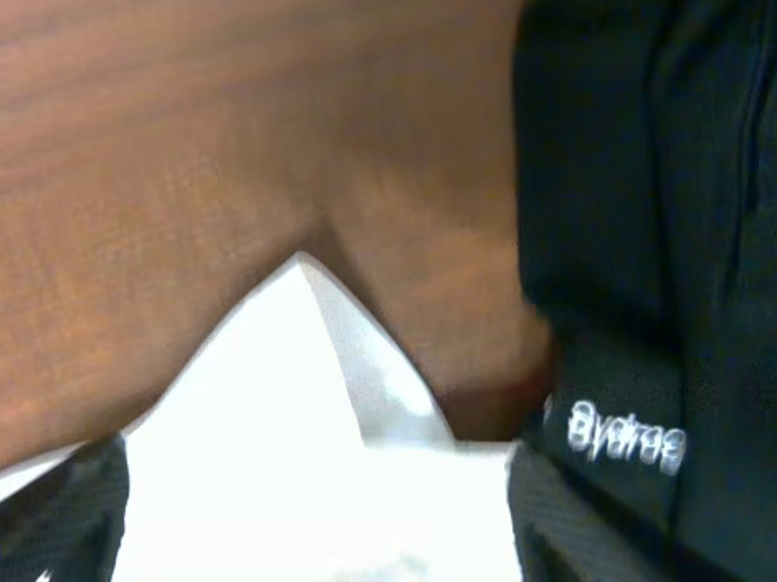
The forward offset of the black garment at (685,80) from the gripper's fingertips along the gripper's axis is 2.7 in.
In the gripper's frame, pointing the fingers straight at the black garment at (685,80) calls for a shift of 3.5 in to the right and 2.4 in up.
